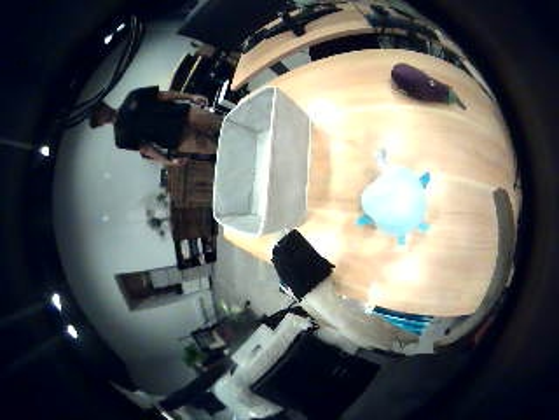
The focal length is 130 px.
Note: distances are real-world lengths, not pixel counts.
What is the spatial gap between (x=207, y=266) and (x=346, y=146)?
3140 millimetres

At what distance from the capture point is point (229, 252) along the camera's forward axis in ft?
6.891

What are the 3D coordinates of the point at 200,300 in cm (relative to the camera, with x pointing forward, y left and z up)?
(244.6, 187.8, -225.7)

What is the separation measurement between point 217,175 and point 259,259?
146.8 cm

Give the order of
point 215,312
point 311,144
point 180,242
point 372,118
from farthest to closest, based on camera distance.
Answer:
point 215,312 → point 180,242 → point 311,144 → point 372,118

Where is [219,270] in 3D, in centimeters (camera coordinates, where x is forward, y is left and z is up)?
(243.6, 121.8, -132.5)

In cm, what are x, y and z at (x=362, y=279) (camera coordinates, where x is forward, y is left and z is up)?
(25.8, -20.5, -17.6)

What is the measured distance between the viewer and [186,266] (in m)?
2.021

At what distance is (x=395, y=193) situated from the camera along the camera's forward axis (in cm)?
15.8

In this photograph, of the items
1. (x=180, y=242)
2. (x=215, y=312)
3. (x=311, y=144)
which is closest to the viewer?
(x=311, y=144)

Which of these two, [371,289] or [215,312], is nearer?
[371,289]

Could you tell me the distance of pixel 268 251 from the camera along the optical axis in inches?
18.13

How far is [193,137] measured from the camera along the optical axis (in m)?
0.936

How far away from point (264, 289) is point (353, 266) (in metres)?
1.662

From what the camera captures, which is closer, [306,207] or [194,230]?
[306,207]

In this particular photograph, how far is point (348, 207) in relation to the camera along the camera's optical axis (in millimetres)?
288

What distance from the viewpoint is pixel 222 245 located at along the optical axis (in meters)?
2.263

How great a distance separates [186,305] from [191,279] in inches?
33.78

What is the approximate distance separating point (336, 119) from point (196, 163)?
228.8 cm

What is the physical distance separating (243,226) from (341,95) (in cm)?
44.6

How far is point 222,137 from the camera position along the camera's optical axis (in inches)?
14.60

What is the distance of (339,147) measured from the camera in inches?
11.53
